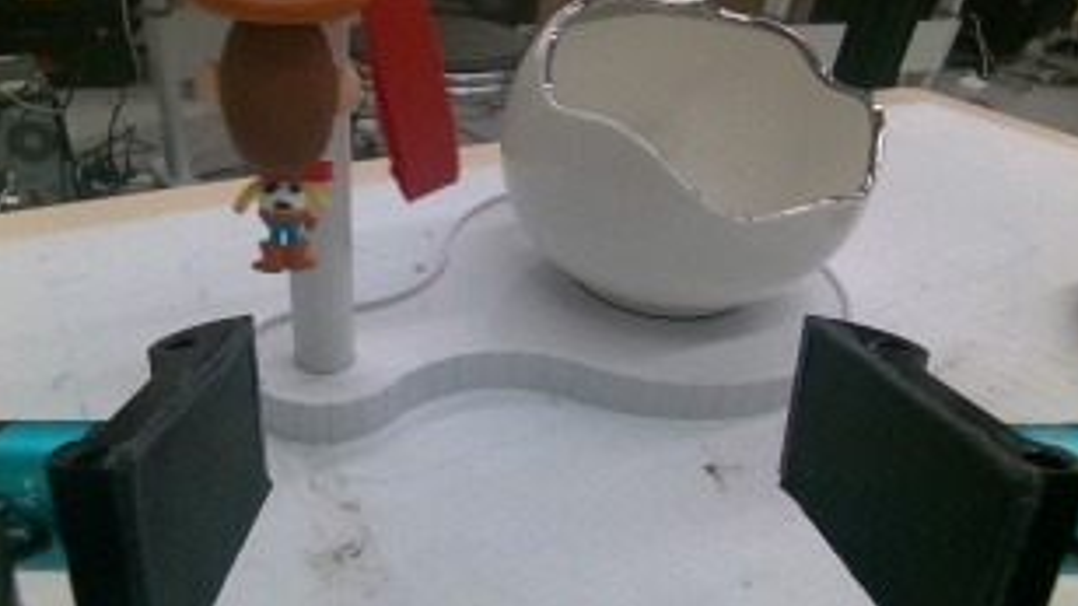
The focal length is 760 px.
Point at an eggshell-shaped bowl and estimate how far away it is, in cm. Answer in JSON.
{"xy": [691, 148], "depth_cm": 33.3}
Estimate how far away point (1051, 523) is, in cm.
6.7
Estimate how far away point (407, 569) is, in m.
0.199
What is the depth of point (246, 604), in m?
0.186
